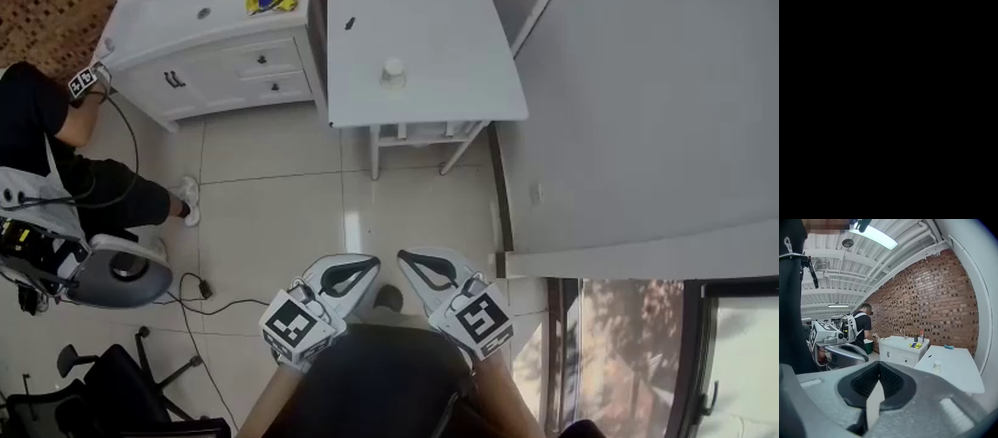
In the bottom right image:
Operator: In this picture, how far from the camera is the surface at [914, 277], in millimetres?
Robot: 1131 millimetres
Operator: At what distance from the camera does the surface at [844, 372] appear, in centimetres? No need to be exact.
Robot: 6 centimetres
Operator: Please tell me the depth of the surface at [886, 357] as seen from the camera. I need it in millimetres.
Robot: 1333 millimetres
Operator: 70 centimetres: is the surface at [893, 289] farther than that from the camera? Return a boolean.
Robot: true
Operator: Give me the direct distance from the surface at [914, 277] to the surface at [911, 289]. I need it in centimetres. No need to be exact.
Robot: 27 centimetres
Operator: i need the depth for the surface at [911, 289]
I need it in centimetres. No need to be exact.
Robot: 124 centimetres
